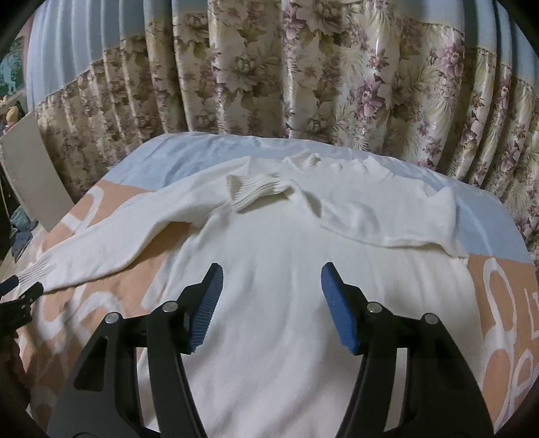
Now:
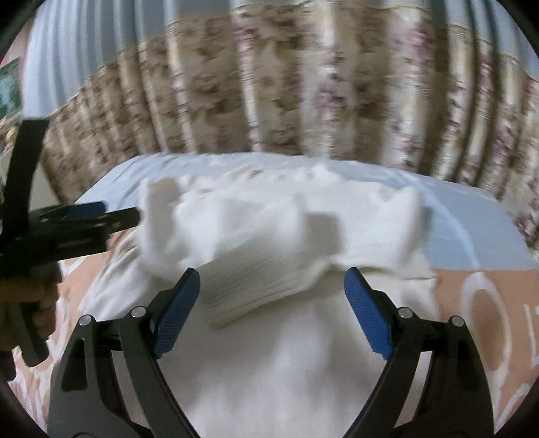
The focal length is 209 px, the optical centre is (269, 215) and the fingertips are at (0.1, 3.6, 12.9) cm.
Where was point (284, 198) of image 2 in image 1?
[348, 187]
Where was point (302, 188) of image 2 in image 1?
[362, 179]
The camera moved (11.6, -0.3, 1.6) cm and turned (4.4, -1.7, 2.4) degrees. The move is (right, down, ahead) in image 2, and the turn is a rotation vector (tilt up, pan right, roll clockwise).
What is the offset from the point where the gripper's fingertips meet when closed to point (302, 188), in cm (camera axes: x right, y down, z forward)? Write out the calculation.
In image 1: (362, 179)
Lens distortion: too large to triangulate
Depth ≈ 30.5 cm
Right of the camera = (x - centre x) * depth / focal length = (302 - 269) * 30.5 / 209 = 4.8 cm
Down from the camera = (y - centre y) * depth / focal length = (188 - 215) * 30.5 / 209 = -3.9 cm
Offset = (right, down, depth) - fingertips = (4.8, -3.9, 30.5) - (0.1, 3.6, 12.9) = (4.7, -7.5, 17.6) cm
If I closed now, would that point be between the fingertips? no
